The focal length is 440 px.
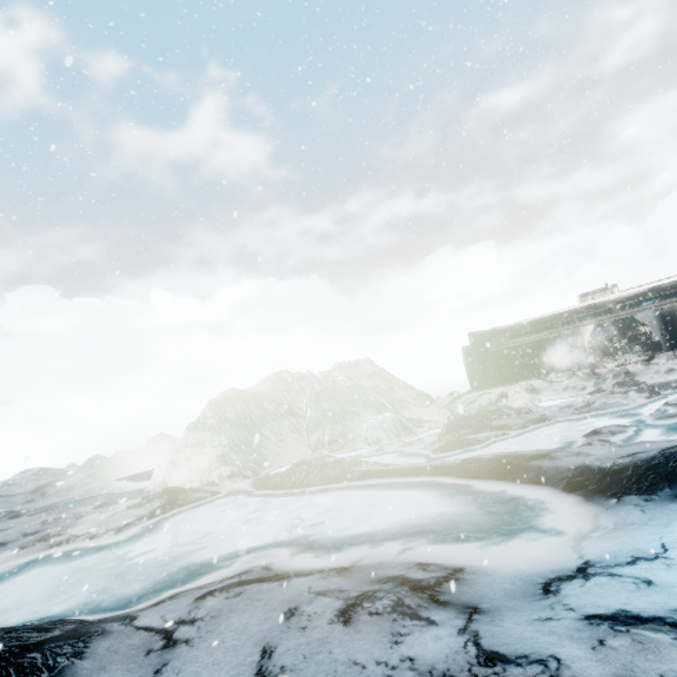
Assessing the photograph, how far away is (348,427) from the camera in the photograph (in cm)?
2703

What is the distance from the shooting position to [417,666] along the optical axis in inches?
158

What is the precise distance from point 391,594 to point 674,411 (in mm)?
14749

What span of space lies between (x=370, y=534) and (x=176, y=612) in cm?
475

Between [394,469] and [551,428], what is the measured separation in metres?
7.50

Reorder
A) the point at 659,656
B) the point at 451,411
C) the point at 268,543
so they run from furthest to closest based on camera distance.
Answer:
the point at 451,411 > the point at 268,543 > the point at 659,656

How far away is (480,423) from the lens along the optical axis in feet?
66.6

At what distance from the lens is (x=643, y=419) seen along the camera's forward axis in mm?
15728

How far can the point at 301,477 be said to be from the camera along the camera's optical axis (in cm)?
1643

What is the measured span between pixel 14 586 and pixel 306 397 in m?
20.9

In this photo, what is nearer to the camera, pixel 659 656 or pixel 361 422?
pixel 659 656

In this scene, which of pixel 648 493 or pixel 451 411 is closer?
pixel 648 493

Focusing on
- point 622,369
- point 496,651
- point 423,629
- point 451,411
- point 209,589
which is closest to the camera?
point 496,651

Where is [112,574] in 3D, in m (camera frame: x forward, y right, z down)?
(11.03, -6.16, 6.47)

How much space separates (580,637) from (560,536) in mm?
3724

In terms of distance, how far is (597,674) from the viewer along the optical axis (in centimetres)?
351

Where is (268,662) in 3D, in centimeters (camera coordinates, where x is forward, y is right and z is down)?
(466, -80, 370)

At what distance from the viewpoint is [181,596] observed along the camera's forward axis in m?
7.49

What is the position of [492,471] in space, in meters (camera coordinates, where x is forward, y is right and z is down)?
(11.88, 4.02, 3.63)

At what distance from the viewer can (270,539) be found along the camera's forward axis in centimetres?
1120

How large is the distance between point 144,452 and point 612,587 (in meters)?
57.2

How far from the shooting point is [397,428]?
24.6 meters
